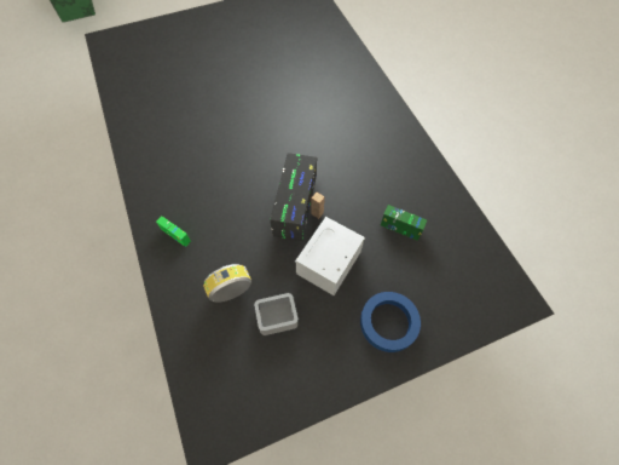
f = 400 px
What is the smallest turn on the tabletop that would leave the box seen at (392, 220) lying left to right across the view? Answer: about 25 degrees
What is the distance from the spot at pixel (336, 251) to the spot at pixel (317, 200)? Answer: about 4.7 inches
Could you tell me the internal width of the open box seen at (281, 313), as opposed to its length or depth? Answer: about 1.8 inches
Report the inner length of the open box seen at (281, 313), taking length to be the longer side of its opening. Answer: about 2.4 inches
